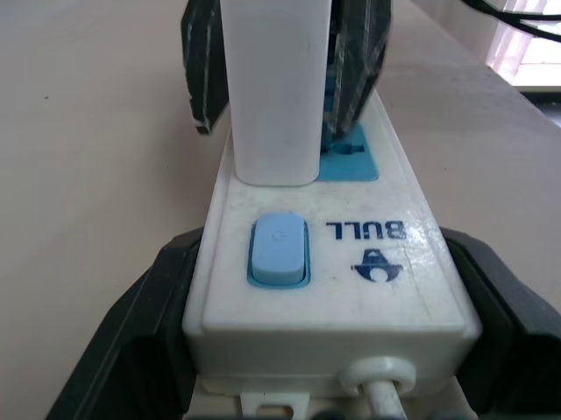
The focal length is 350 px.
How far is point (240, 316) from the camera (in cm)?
6.4
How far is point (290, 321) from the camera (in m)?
0.063
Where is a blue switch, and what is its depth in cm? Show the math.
Pixel: (279, 250)
Edge pixels: (249, 250), (309, 250)
Apparent size = 309 - 249 = 60 px
Physical size ~ 1.3 cm
Depth = focal length * physical size / apparent size = 350 * 1.3 / 60 = 7.6 cm
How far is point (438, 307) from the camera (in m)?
0.065
